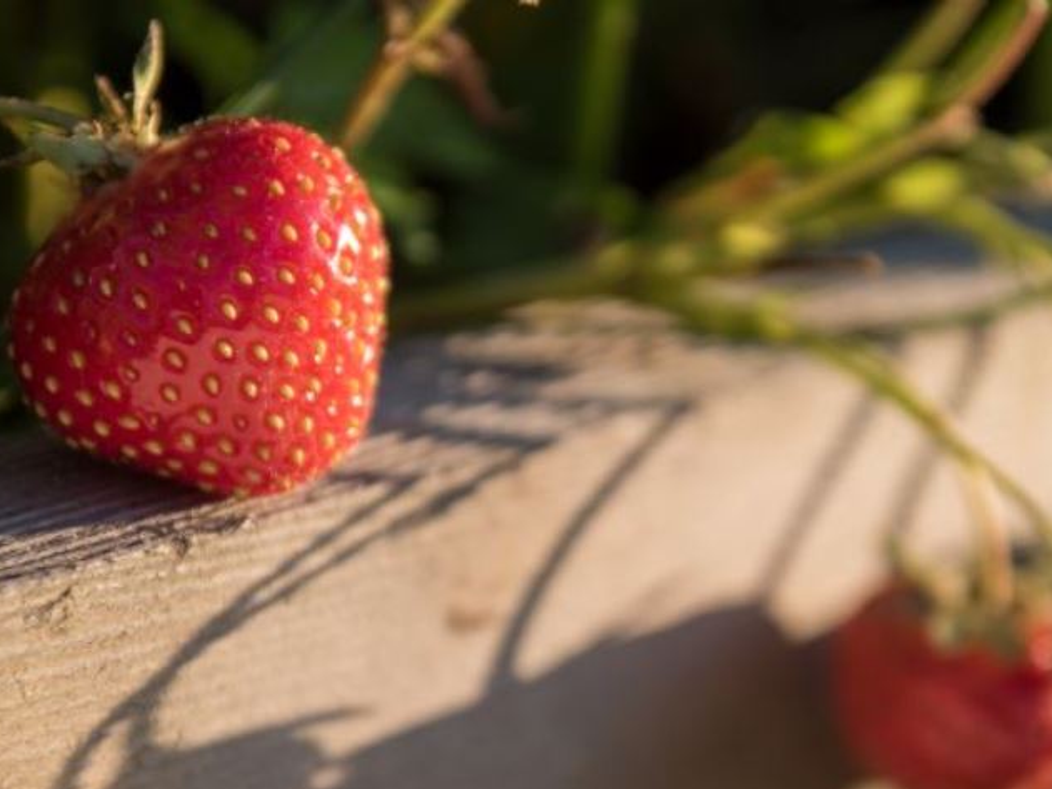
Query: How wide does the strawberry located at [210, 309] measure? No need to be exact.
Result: 1 inch
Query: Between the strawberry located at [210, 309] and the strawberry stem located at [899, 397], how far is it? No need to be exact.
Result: 3 inches
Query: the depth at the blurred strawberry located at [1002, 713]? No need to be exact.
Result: 12 inches
